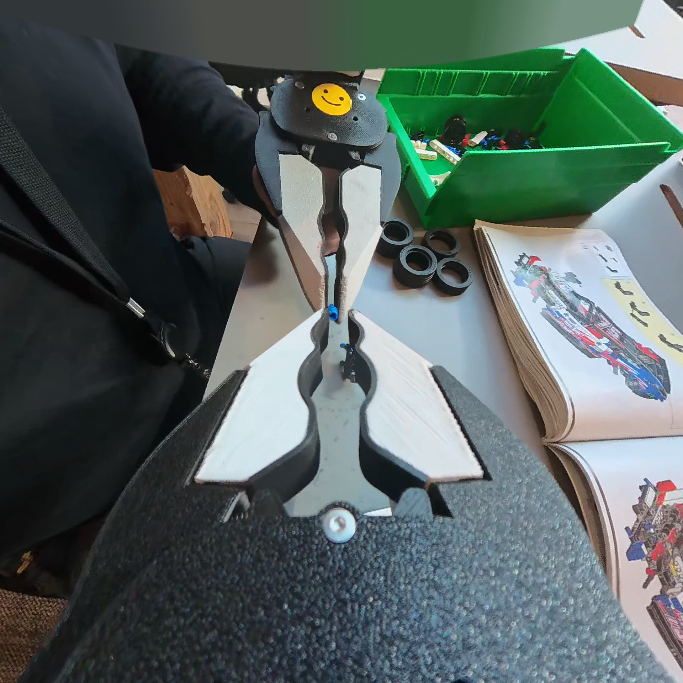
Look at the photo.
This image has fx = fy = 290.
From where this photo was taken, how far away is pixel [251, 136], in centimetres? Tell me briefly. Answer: The depth of pixel [251, 136] is 26.5 cm.
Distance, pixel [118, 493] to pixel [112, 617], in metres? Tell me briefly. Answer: The straight-line distance between pixel [118, 493] and pixel [112, 617] is 0.268 m.
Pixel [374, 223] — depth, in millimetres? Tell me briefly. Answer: Pixel [374, 223] sits 170 mm from the camera.
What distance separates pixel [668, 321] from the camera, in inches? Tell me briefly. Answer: From the viewpoint of this photo, pixel [668, 321] is 12.4 in away.
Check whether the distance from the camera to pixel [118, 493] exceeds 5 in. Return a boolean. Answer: True
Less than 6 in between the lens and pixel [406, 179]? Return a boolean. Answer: False
